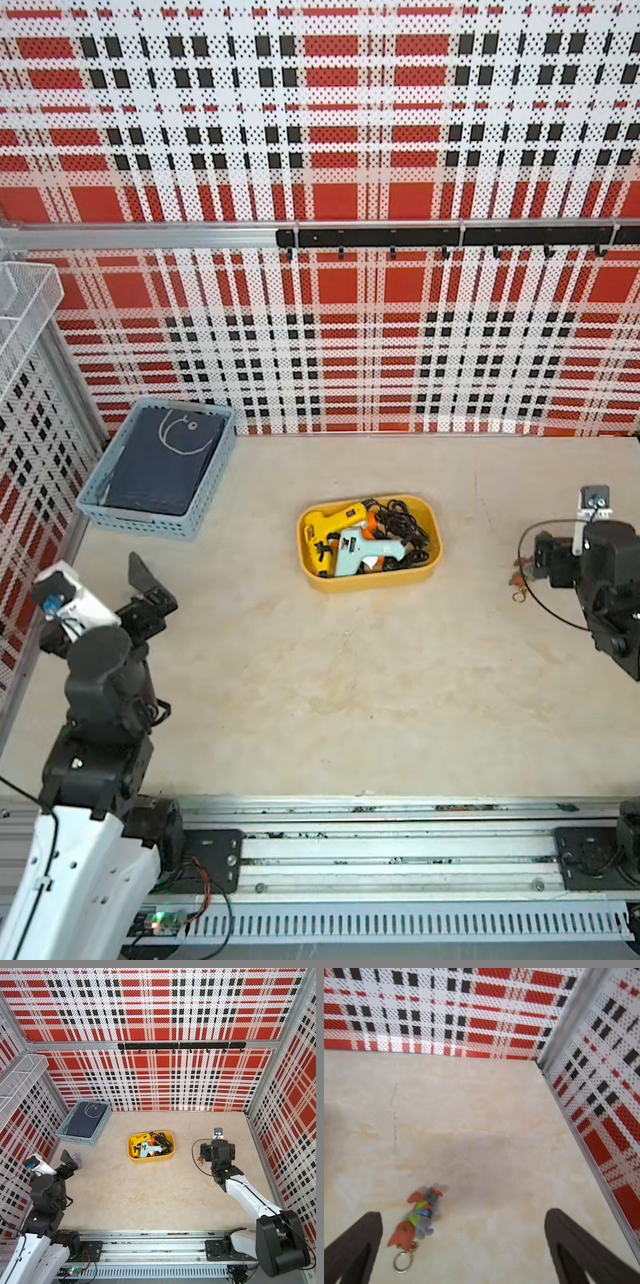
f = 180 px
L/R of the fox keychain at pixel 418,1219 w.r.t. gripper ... left
